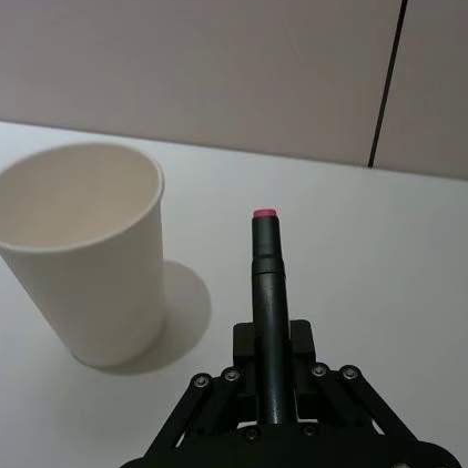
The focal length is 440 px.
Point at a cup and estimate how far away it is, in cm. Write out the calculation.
Location: (70, 215)
Opposite edges: (34, 155), (163, 322)
Size in pixels = √((163 - 34)² + (322 - 155)²) = 211 px
Actual size ≈ 14.6 cm
Distance = focal length × actual size / size in pixels = 440 × 14.6 / 211 = 30.4 cm
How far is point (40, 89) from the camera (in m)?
0.492
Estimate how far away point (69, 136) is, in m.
0.506
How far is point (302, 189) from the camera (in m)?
0.441
